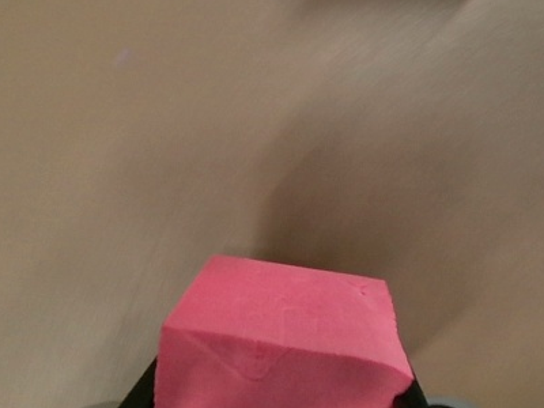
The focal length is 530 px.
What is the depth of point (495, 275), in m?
0.200
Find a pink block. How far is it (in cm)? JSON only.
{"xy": [283, 370], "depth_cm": 12.2}
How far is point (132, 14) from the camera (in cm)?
19.3
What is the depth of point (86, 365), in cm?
21.2
